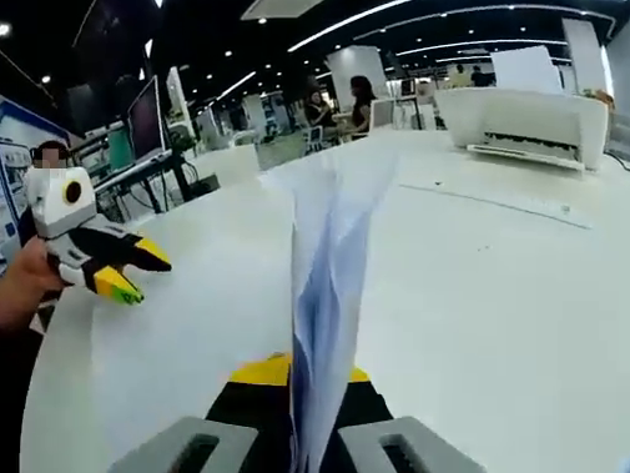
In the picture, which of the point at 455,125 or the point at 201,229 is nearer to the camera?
the point at 201,229

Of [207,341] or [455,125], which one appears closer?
[207,341]

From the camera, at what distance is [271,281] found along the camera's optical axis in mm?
229

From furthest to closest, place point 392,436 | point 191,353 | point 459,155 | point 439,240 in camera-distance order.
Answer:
point 459,155 > point 439,240 > point 191,353 > point 392,436

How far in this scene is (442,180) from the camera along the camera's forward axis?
14.75 inches

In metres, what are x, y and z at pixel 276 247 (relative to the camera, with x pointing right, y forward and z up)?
(-0.043, 0.288, -0.012)

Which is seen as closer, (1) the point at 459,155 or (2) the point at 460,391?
(2) the point at 460,391

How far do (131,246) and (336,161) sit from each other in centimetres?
50.9

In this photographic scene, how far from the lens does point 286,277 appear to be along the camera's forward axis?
9.09 inches

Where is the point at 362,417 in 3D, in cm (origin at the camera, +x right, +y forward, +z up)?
(1.5, 6.3, -5.3)

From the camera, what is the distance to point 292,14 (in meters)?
2.75

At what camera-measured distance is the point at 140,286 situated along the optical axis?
26.7cm

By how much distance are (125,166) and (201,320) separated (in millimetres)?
1562

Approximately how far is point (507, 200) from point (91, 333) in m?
0.52

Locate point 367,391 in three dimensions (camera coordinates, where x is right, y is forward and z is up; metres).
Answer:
(0.018, 0.077, -0.052)

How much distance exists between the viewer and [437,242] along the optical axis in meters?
0.23

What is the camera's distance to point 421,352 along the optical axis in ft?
0.43

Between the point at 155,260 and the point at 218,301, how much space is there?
86mm

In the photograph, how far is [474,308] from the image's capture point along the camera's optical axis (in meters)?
0.15

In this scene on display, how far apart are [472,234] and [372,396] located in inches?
8.32

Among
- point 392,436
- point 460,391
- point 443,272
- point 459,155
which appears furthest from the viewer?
point 459,155

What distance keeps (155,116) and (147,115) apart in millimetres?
70

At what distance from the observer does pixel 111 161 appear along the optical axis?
45.74 inches
